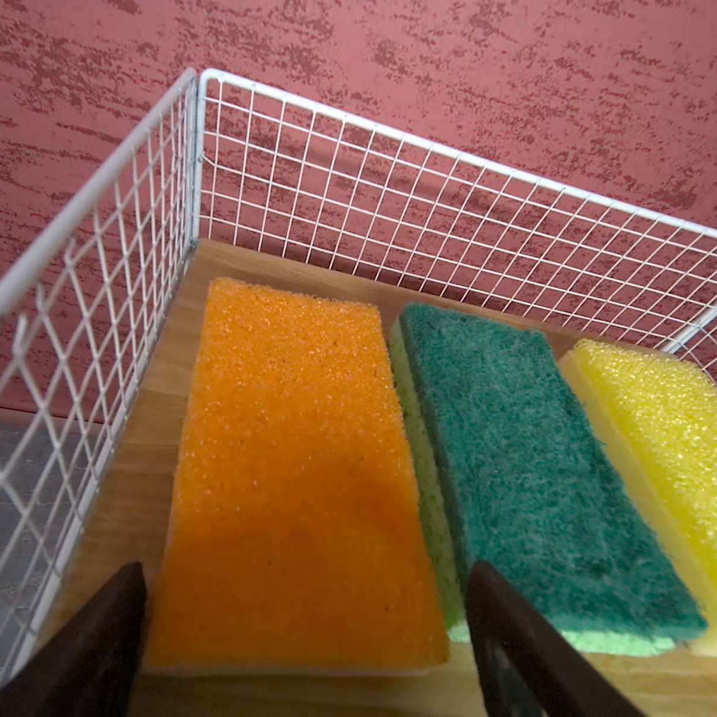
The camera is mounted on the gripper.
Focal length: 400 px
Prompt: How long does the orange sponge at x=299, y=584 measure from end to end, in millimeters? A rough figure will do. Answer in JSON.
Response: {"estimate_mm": 108}

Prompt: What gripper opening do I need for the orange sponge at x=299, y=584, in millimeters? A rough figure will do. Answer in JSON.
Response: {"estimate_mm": 63}

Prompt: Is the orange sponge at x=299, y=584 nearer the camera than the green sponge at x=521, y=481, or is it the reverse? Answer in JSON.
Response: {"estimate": "orange sponge"}

